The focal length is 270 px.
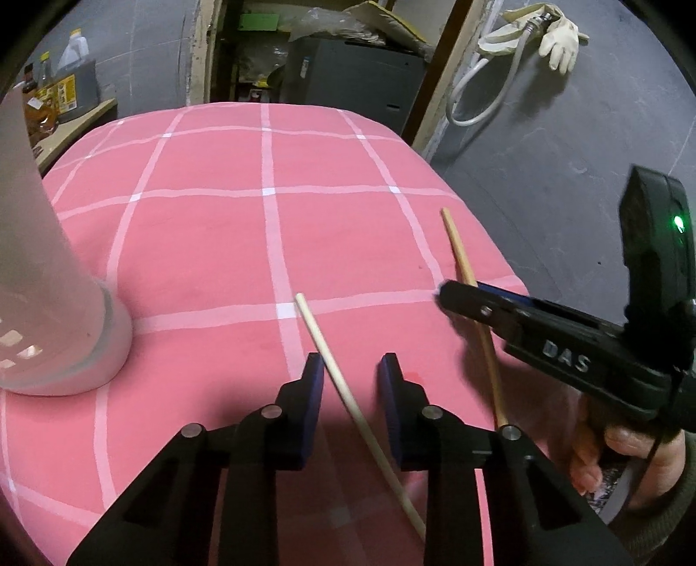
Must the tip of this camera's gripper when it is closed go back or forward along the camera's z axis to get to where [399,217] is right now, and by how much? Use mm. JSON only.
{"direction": "forward", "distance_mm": 71}

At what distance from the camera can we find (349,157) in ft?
0.769

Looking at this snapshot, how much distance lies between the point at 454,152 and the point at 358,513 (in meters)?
0.990

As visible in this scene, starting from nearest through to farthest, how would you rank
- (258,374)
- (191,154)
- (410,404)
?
(410,404), (258,374), (191,154)

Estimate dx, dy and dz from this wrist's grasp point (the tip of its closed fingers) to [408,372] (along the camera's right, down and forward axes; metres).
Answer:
(0.031, 0.006, 0.002)

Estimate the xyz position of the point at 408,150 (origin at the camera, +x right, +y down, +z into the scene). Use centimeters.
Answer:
(7.0, -17.1, 28.2)

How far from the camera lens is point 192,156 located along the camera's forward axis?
18.1 cm

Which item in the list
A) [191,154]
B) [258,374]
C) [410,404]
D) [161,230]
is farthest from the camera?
[191,154]

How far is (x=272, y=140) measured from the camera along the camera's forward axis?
221 mm

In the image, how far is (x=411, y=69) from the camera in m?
0.821

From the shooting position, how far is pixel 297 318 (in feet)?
0.442

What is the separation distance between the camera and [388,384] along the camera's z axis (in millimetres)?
103

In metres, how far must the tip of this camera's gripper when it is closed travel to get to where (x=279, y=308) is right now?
0.046

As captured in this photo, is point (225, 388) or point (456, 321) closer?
point (225, 388)

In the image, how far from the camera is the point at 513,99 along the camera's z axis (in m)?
0.514

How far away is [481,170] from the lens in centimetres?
71.4

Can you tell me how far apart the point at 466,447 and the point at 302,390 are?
60 millimetres

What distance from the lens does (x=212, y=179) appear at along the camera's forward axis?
0.173m

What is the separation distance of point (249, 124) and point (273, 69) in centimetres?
161.9

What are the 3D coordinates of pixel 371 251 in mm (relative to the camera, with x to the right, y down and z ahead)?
(15, -28, 175)

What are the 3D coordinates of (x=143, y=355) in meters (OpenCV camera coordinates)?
(-0.102, 0.030, 0.101)

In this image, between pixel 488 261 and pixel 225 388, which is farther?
pixel 488 261

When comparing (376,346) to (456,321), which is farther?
(456,321)

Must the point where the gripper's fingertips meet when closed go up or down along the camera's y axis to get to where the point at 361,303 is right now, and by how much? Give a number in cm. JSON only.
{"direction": "up", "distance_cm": 2.9}

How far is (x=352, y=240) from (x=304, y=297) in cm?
5.7

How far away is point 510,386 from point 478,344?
3.6cm

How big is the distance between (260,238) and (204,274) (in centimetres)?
4.3
